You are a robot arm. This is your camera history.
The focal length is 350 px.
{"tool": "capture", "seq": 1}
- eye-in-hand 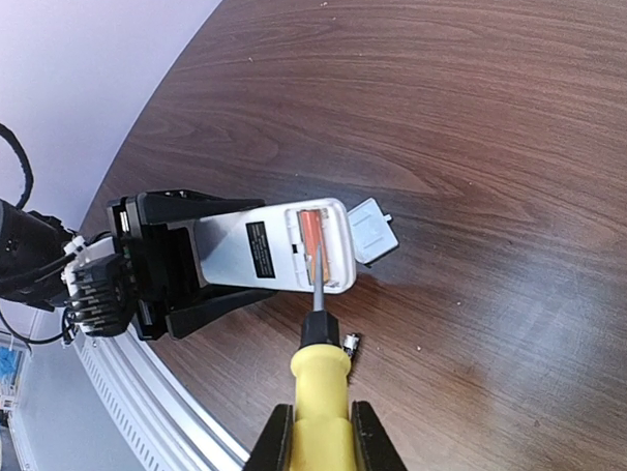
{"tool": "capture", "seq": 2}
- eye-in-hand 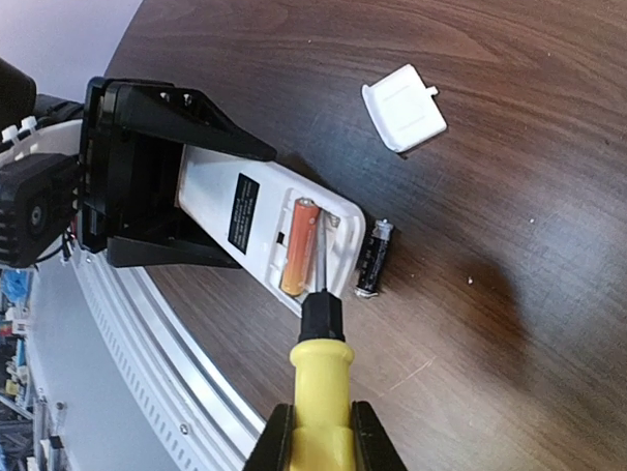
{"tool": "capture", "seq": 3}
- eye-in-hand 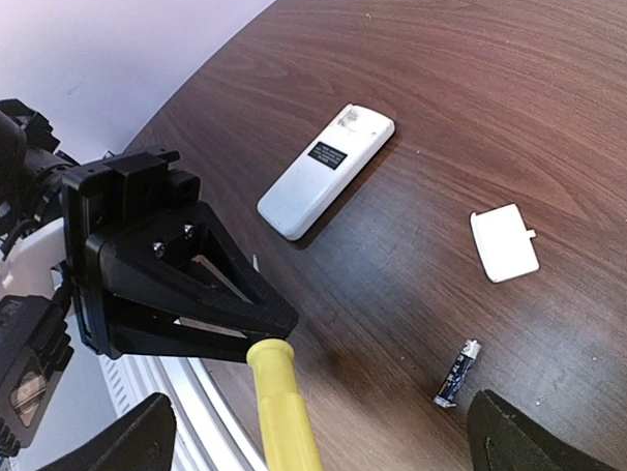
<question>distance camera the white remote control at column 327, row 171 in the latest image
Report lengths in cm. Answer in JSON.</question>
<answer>{"value_cm": 28.0}</answer>
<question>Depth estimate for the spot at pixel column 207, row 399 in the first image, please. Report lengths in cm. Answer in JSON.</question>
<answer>{"value_cm": 30.9}</answer>
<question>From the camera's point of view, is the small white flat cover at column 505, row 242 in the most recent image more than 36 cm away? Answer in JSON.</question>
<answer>{"value": false}</answer>
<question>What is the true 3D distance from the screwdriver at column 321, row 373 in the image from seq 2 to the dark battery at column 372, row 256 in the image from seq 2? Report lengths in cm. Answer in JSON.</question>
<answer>{"value_cm": 10.2}</answer>
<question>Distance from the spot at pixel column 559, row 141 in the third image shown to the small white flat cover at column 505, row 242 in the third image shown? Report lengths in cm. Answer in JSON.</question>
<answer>{"value_cm": 9.8}</answer>
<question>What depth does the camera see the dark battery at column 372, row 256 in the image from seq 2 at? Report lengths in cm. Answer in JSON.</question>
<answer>{"value_cm": 18.3}</answer>
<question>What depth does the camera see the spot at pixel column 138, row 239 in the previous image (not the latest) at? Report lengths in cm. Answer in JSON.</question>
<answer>{"value_cm": 17.3}</answer>
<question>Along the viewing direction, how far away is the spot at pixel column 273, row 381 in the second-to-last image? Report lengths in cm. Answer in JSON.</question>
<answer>{"value_cm": 21.9}</answer>
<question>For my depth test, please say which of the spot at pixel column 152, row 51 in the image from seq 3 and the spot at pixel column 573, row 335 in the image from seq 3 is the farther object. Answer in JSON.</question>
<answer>{"value": "spot at pixel column 152, row 51 in the image from seq 3"}</answer>
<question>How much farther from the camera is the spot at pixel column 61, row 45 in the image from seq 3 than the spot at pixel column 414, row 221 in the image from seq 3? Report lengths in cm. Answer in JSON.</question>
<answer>{"value_cm": 19.3}</answer>
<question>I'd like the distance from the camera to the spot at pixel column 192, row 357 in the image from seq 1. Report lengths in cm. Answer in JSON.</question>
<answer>{"value_cm": 33.6}</answer>
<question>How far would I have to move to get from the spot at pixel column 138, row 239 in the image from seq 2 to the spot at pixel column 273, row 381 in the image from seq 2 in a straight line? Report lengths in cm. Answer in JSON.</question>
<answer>{"value_cm": 12.5}</answer>
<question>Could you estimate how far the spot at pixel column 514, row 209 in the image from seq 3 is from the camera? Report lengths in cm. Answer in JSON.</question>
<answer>{"value_cm": 20.9}</answer>
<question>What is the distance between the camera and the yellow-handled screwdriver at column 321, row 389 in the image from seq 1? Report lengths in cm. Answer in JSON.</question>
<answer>{"value_cm": 9.0}</answer>
